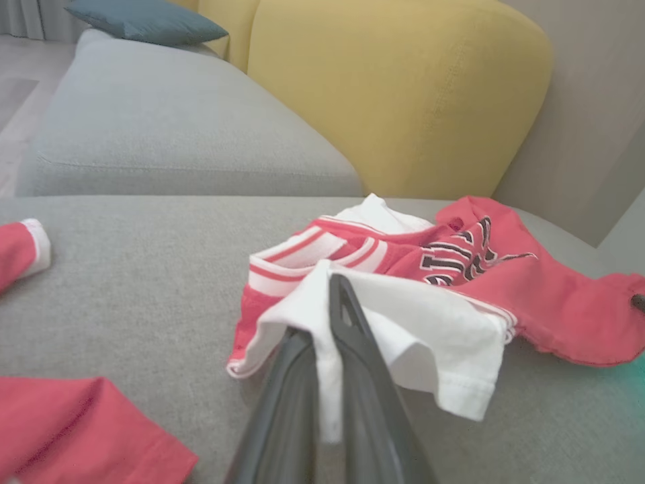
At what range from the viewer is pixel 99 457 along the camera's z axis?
0.368 ft

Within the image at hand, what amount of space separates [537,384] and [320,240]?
0.19m

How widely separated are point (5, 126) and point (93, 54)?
24.94 inches

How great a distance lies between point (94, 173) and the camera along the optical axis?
1.436 feet

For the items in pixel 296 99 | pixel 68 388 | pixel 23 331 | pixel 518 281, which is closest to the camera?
pixel 68 388

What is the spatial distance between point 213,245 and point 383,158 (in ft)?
1.61

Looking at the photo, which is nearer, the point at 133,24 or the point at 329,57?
the point at 329,57

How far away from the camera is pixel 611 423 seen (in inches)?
8.44

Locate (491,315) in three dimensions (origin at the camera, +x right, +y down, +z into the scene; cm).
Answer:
(7.9, 3.4, 15.0)

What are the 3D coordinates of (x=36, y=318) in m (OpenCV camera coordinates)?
(-0.159, 0.043, 0.177)

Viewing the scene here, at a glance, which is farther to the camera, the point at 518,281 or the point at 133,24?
the point at 133,24

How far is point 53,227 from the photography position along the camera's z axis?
0.25m

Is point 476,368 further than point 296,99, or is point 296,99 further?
point 296,99

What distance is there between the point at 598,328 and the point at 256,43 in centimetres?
141.8

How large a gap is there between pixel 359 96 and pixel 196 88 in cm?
37.7

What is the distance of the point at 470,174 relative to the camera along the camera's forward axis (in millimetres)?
685

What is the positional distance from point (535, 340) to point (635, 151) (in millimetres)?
640

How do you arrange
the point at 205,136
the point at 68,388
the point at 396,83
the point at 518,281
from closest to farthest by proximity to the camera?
the point at 68,388, the point at 518,281, the point at 205,136, the point at 396,83

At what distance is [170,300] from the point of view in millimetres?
210

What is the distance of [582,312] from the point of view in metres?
0.28

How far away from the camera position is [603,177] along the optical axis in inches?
24.09

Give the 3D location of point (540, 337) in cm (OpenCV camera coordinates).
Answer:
(14.6, 6.4, 21.2)

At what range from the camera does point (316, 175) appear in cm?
60.3
